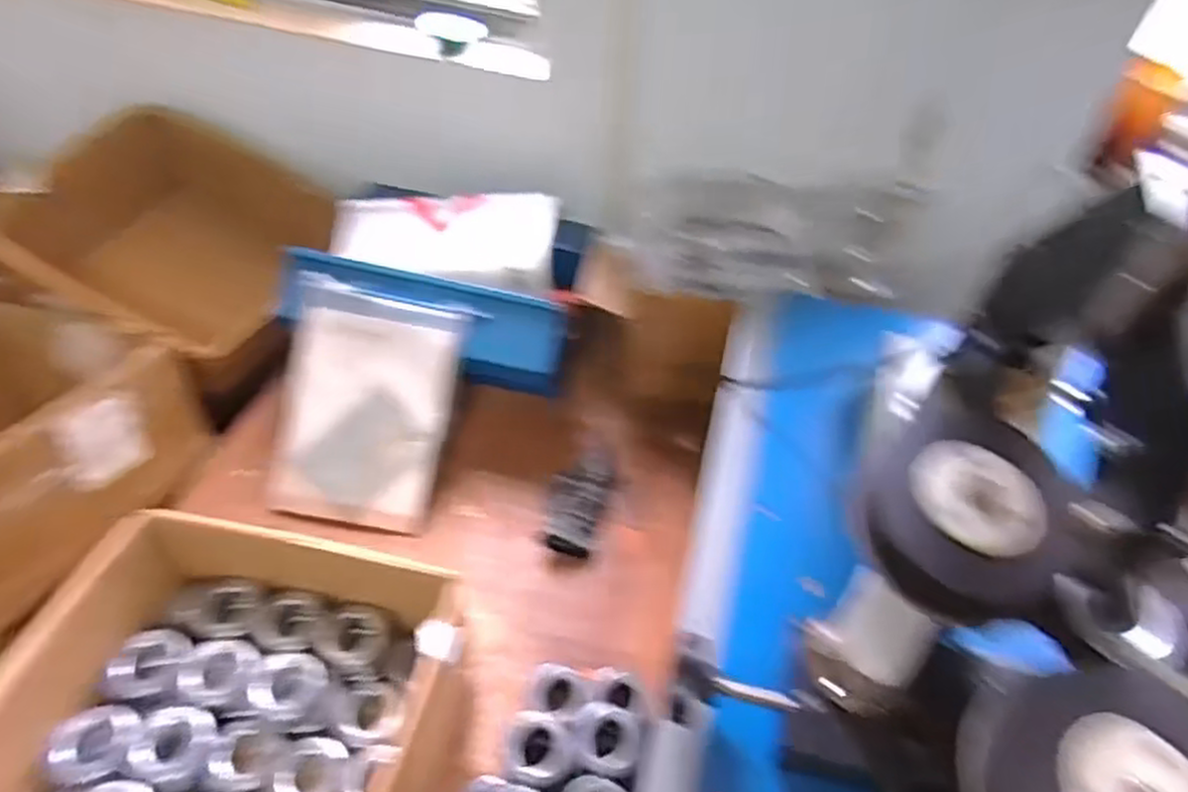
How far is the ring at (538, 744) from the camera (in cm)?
69.1
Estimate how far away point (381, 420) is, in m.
0.882
